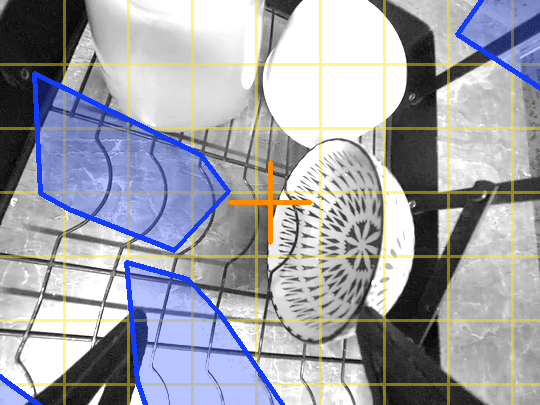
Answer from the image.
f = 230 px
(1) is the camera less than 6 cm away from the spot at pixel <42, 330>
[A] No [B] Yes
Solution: [A]
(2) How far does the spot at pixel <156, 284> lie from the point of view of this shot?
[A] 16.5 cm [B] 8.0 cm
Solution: [A]
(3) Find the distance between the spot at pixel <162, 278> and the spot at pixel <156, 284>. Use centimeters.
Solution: 0.5 cm.
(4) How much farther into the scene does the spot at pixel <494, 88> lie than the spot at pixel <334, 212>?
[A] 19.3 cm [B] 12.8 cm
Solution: [A]
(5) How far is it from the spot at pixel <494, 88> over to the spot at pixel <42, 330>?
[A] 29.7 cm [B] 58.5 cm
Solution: [B]
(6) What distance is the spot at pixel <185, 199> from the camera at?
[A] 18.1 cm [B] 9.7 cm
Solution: [A]
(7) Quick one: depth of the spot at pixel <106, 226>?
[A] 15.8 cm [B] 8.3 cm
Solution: [A]
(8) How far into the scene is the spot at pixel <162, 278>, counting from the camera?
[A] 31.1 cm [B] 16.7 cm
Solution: [B]
